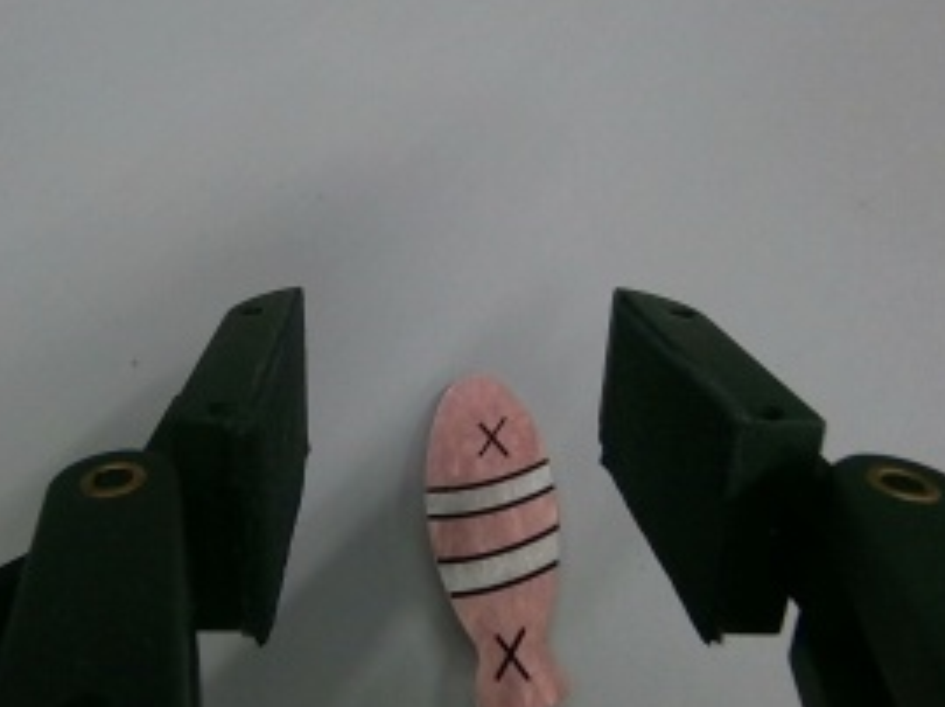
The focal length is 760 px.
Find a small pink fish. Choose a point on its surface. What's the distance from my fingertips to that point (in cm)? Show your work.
Where the fingertips would meet: at (457, 351), depth ≈ 11.4 cm
Small pink fish: at (491, 502), depth ≈ 13.9 cm
Forward = object depth − fingertip depth = 13.9 − 11.4 = 2.5 cm
Right of the fingertips ≈ 0.9 cm
Down from the fingertips ≈ 2.9 cm
Total distance = √(forward² + right² + down²) = √(2.5² + 0.9² + 2.9²) = 3.9 cm
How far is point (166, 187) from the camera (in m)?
0.167
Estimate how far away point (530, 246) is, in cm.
16.7
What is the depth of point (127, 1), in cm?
19.0
